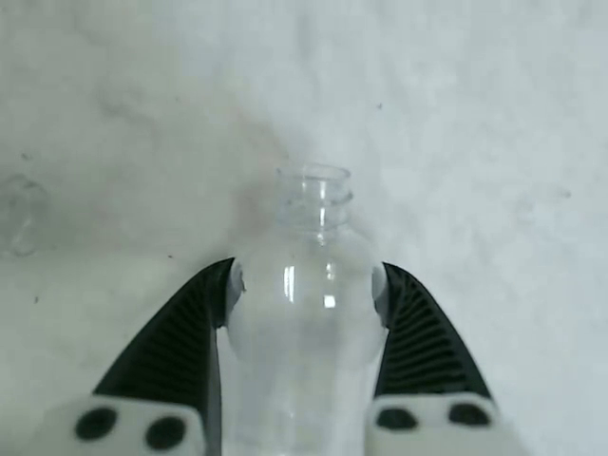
Depth of pixel (x=15, y=430) from the viewer? Tell me briefly.
=> The camera is 0.165 m from pixel (x=15, y=430).
Guess how far pixel (x=180, y=334) is from the lens. Tell me briefly.
=> The depth is 0.103 m.
Tell me: pixel (x=395, y=364) or pixel (x=222, y=275), which is nearer the camera? Tell me briefly.
=> It looks like pixel (x=395, y=364) is nearer.
Is pixel (x=146, y=348) more than 0.07 m from where the picture was taken? Write 1 for yes and 0 for no.
=> 1
